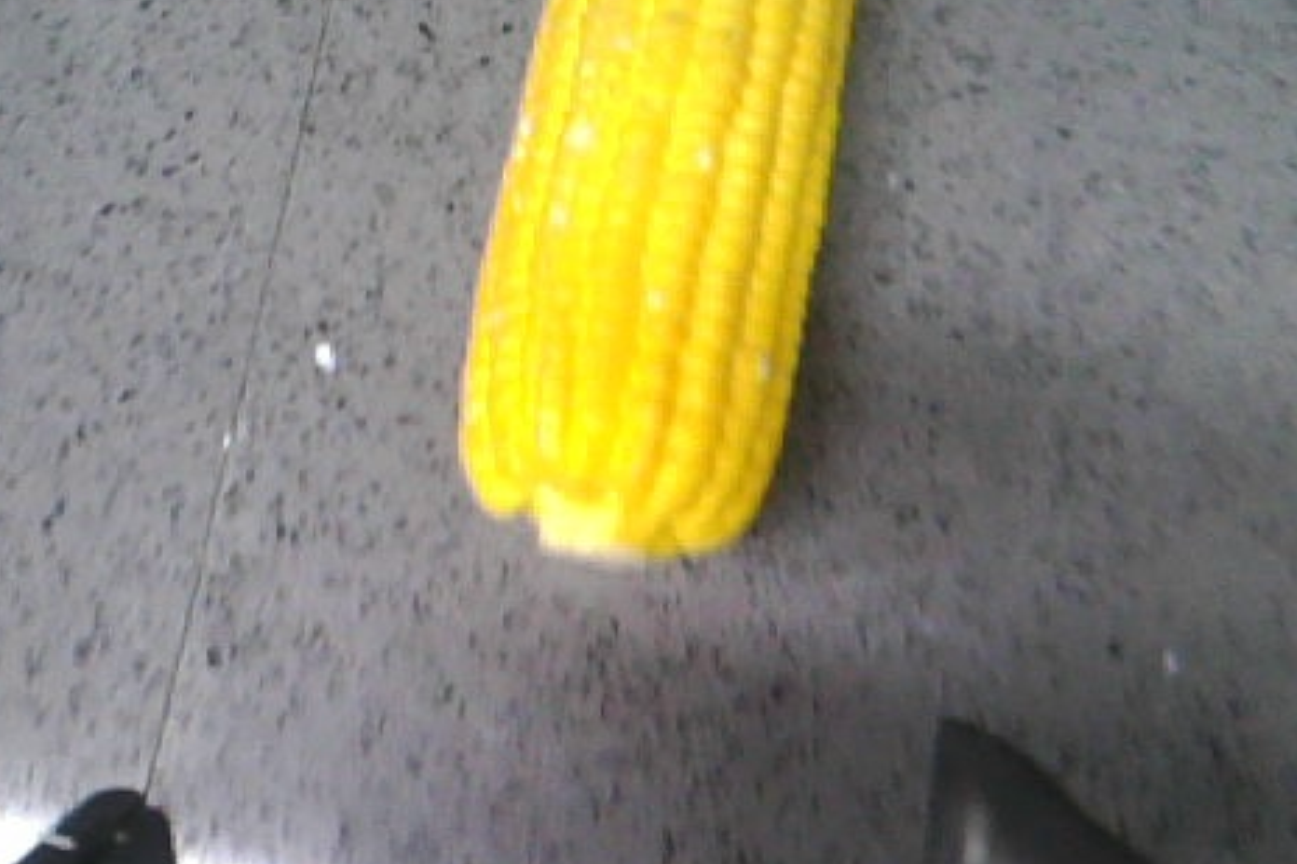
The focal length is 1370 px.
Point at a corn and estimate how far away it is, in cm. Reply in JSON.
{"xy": [663, 199], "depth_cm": 19.9}
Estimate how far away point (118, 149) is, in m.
0.253
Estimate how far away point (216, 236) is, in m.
0.249
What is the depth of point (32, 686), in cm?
23.8
